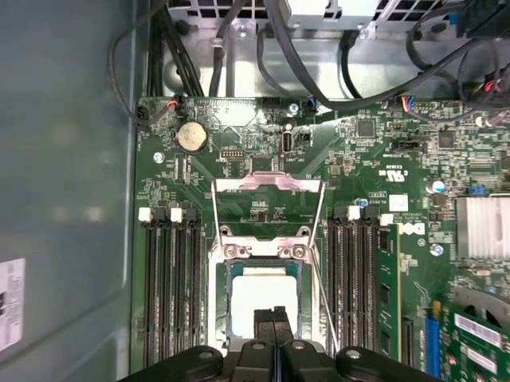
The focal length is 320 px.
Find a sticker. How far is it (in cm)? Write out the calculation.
Position in the image: (13, 290)
Edge pixels: (12, 261), (12, 344)
Apparent size = 344 - 261 = 83 px
Physical size ≈ 2.9 cm
Distance = focal length × physical size / apparent size = 320 × 2.9 / 83 = 11.2 cm
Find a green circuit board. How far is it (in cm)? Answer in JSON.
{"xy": [378, 159], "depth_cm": 22.4}
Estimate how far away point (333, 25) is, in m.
0.154
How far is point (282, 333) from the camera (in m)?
0.126
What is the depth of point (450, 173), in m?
0.223
